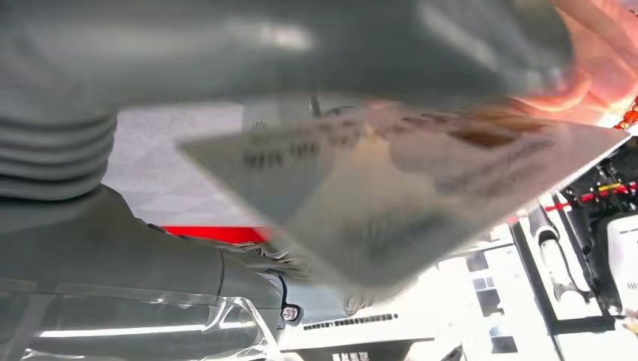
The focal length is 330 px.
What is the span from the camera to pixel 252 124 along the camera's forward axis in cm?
111.4

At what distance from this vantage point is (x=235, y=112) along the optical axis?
6.253 ft

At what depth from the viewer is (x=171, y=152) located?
2148 mm
